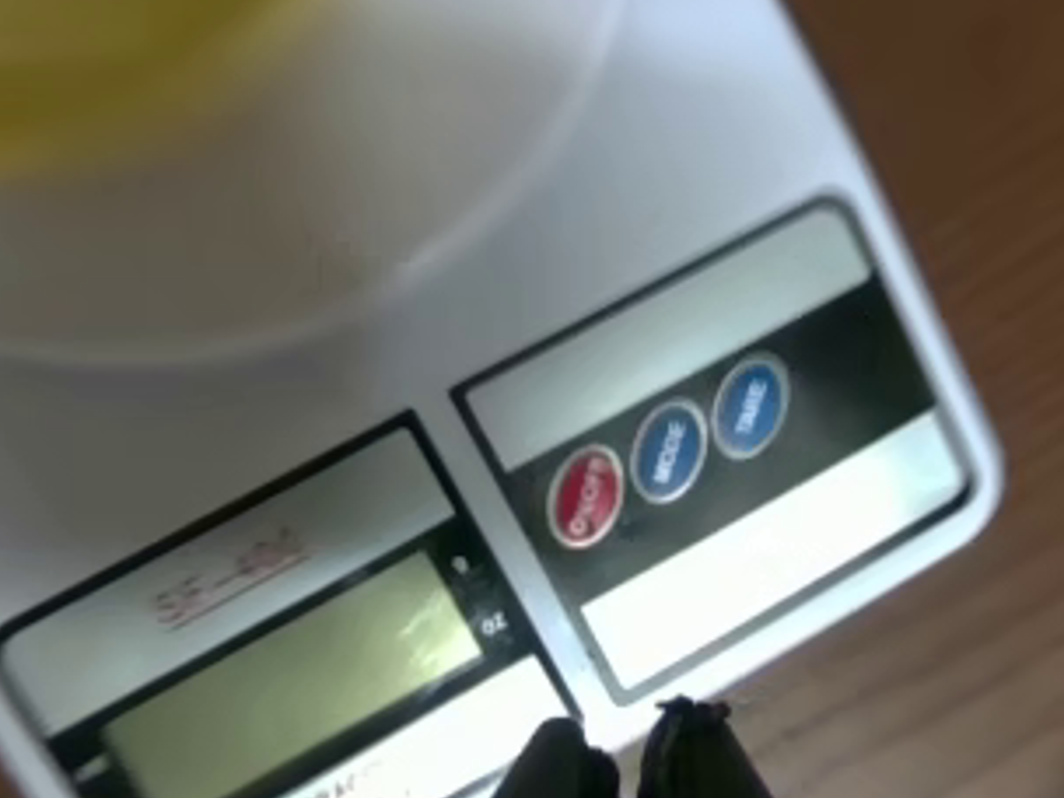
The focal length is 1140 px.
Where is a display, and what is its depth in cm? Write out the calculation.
Pixel: (379, 645)
Endpoints: (133, 778), (452, 602)
Span in the image = √((452 − 133)² + (778 − 602)²) = 364 px
Physical span ≈ 5.1 cm
Distance = focal length × physical span ÷ span in the image = 1140 × 5.1 ÷ 364 = 16.0 cm
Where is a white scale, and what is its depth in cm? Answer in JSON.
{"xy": [288, 551], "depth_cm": 16.2}
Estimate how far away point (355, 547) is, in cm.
16.4
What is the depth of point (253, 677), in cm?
16.3
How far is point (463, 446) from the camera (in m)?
0.17
